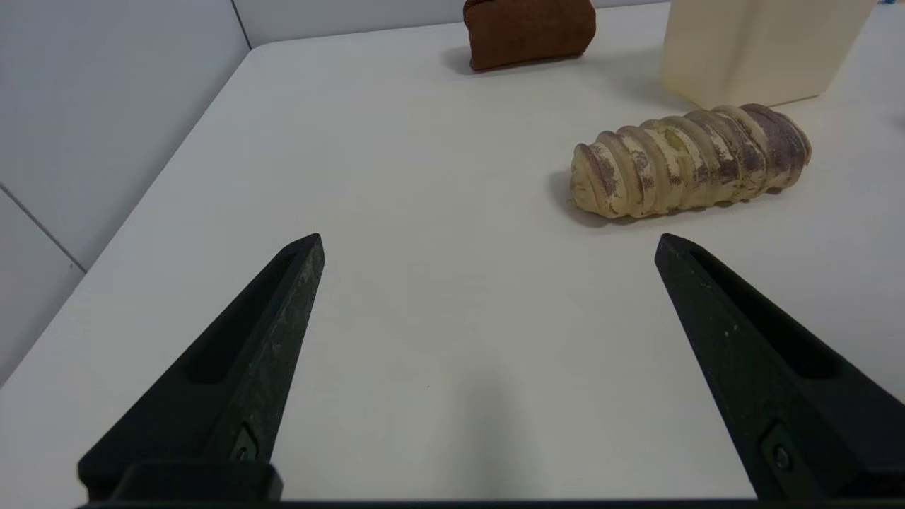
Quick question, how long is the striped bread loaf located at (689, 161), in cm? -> 15.0cm
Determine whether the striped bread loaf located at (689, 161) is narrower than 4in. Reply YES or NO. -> YES
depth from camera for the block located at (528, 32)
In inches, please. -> 17.4in
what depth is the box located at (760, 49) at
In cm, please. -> 32.4cm
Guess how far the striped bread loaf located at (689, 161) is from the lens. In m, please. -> 0.269m
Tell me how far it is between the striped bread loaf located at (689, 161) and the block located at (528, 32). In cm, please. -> 24.6cm
